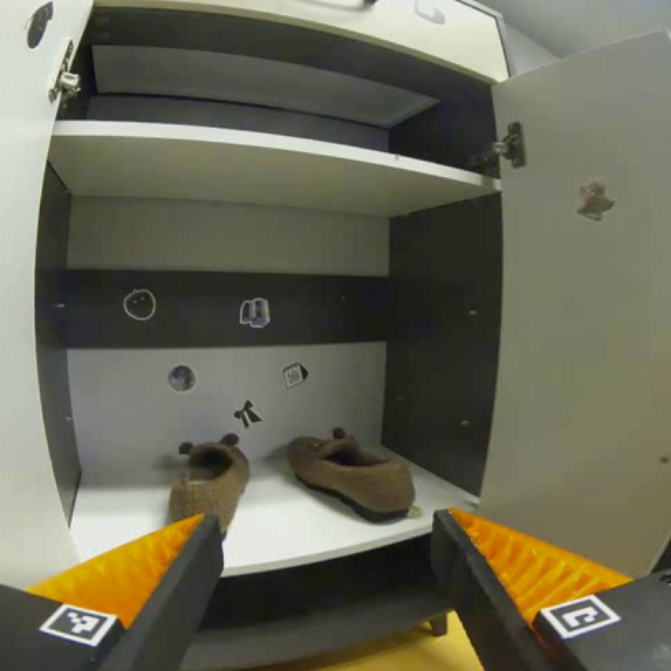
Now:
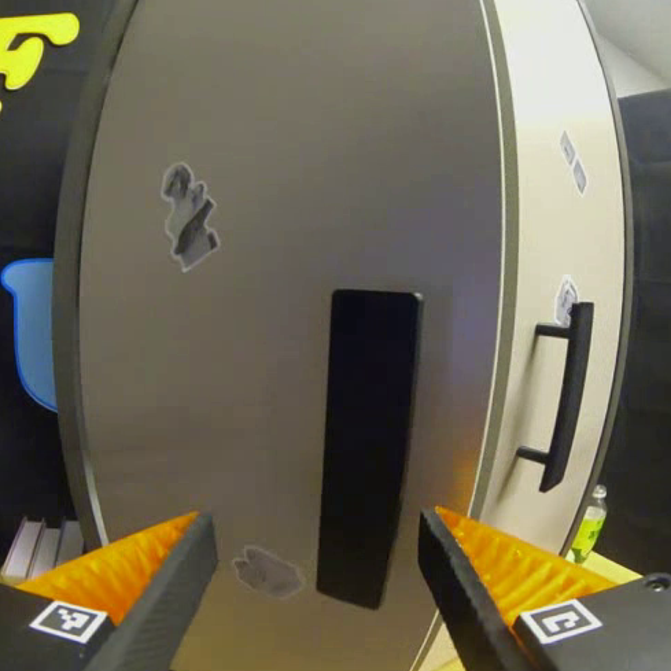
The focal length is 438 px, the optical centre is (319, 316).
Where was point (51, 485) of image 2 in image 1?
hidden
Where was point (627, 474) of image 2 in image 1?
hidden
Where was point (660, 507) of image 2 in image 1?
hidden
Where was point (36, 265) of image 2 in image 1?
out of view
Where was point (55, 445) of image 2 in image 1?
hidden
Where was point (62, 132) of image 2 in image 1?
out of view
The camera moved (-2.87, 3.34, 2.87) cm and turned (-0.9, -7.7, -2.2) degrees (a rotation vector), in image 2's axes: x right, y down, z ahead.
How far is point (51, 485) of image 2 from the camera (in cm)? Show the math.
Same point in image 1: hidden, so can't triangulate
Depth by eye ≈ 70.1 cm
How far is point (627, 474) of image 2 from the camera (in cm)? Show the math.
Same point in image 1: hidden, so can't triangulate
Depth by eye ≈ 86.1 cm
